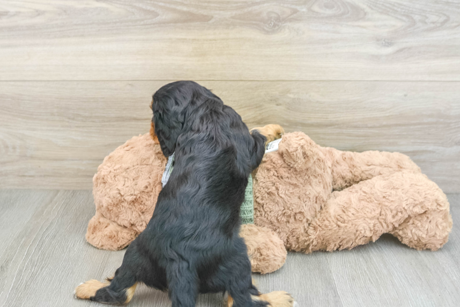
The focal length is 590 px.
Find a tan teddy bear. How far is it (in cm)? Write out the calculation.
Location: (287, 200)
Edges: (94, 192), (447, 203)
Size in the image = √((447 - 94)² + (203 - 192)²) = 353 px
Real size ≈ 46.0 cm
Distance from the camera = focal length × real size / size in the image = 590 × 46.0 / 353 = 76.9 cm
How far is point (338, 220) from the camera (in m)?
0.76
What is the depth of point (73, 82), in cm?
86.3
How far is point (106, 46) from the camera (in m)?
0.84
